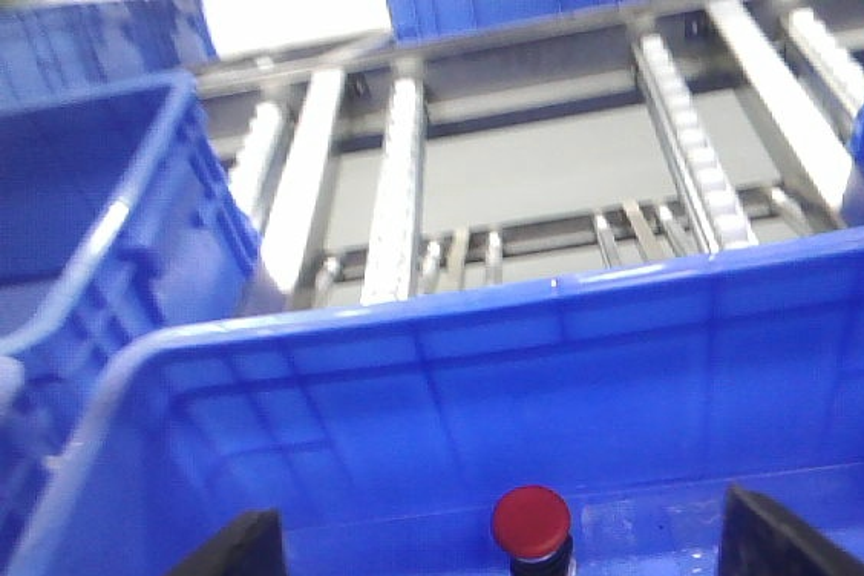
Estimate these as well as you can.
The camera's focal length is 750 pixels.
To place the blue box near x=127, y=236 at the blue crate near x=805, y=371, the robot would have to move it horizontally to the right in the image.
The way the blue crate near x=805, y=371 must go, vertically in the frame, to land at the blue box near x=127, y=236 is up.
